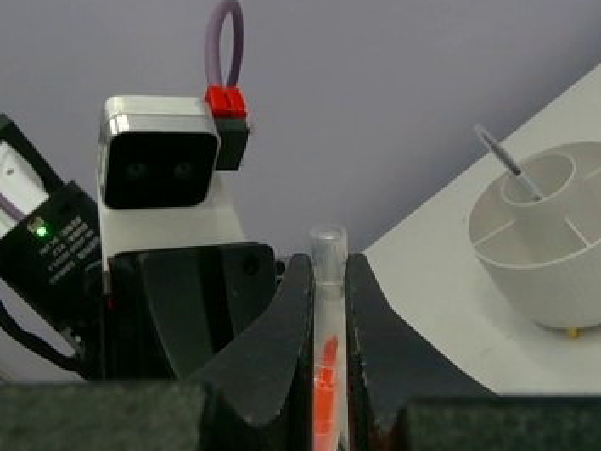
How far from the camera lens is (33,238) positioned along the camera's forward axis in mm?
315

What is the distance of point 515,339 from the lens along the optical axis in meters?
0.576

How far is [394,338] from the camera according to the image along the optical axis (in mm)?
94

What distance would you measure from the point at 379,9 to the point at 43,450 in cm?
78.8

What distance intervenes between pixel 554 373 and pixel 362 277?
0.456 metres

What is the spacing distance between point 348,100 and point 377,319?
718 millimetres

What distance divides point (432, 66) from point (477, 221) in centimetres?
31.1

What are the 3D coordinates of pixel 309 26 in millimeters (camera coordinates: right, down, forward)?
(11, -230, 756)

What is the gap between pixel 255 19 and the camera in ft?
2.419

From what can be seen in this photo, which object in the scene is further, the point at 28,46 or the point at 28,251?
the point at 28,46

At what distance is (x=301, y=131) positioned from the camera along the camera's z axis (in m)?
0.800

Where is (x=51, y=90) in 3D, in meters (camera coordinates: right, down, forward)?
(-0.262, -0.144, 0.712)

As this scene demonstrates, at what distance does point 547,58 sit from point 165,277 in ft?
2.457

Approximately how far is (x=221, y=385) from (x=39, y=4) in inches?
27.40

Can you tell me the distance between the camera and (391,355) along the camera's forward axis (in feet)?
0.289

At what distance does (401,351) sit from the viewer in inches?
3.53

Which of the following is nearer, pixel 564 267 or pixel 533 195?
pixel 564 267

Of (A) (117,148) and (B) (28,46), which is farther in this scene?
(B) (28,46)

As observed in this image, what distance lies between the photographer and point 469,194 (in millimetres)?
776

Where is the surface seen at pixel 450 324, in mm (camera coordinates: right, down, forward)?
(144, 94, 638)

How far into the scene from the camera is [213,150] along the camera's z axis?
0.258 metres

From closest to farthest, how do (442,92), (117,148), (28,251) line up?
(117,148), (28,251), (442,92)

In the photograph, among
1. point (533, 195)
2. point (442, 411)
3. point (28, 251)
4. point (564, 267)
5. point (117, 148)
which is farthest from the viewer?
point (533, 195)
